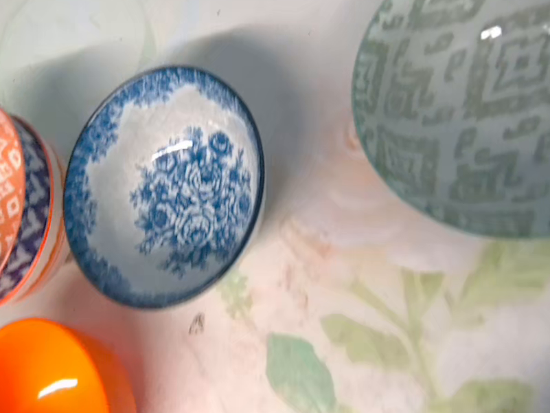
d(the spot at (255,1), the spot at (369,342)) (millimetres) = 203
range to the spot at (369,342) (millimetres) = 240
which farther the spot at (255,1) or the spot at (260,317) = spot at (255,1)
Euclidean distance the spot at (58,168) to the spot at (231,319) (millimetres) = 130
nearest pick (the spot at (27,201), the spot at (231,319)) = spot at (27,201)
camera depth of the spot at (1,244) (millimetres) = 284
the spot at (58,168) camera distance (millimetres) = 255
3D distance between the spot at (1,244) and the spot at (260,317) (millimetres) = 177
